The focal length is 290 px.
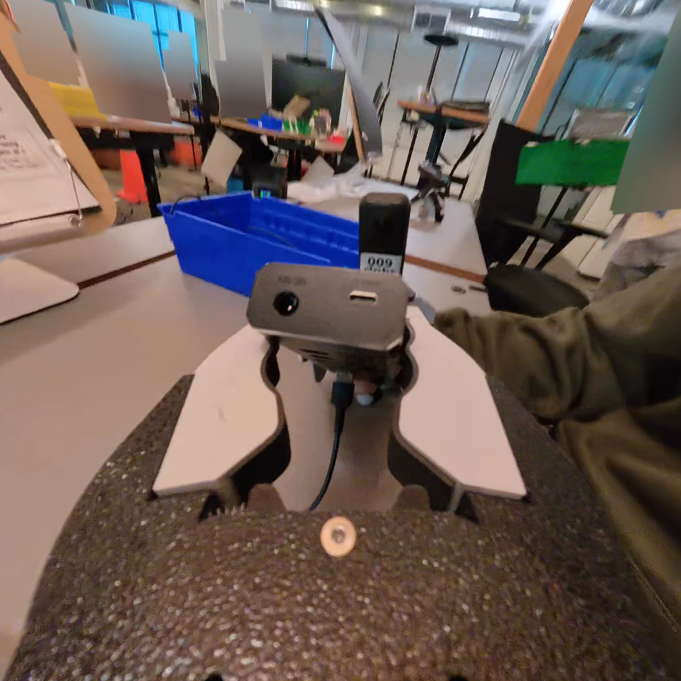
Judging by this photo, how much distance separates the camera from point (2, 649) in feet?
0.466

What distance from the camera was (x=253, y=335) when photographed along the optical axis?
0.109 meters

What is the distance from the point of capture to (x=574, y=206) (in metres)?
4.292

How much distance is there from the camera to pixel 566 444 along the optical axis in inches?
11.42

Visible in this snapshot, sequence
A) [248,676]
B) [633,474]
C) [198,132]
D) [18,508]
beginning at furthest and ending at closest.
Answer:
[198,132] → [633,474] → [18,508] → [248,676]

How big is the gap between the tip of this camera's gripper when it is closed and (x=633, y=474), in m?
0.290

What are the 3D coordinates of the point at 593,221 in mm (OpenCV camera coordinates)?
(3142, -1480, 3543)

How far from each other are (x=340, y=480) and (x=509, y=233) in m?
1.356

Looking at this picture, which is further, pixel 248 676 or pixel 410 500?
pixel 410 500

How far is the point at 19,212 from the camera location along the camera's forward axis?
0.927 ft

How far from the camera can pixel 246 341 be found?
0.345 ft

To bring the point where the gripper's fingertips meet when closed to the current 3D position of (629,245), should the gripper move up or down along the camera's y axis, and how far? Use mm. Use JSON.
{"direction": "up", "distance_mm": 222}

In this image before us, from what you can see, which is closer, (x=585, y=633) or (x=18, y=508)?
(x=585, y=633)

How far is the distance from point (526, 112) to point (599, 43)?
8.134ft

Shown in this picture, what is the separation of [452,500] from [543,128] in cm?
648.5

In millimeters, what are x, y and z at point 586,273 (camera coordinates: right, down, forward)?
(2944, -801, 3425)

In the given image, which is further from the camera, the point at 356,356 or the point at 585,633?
the point at 356,356

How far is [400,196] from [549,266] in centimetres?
419.4

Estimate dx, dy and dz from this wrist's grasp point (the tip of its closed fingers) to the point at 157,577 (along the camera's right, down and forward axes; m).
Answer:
(-0.028, 0.047, -0.099)

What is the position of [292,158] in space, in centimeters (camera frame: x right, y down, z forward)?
(-62.7, -237.8, 373.0)

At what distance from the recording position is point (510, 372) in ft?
1.014

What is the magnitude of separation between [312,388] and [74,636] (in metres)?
0.277

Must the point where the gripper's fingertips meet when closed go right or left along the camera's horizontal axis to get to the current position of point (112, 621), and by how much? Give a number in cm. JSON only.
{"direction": "left", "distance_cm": 3.2}

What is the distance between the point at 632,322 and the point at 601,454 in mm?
136

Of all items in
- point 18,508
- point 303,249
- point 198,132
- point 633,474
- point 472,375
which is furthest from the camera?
point 198,132

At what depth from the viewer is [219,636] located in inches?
1.53

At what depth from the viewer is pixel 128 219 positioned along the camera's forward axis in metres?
2.473
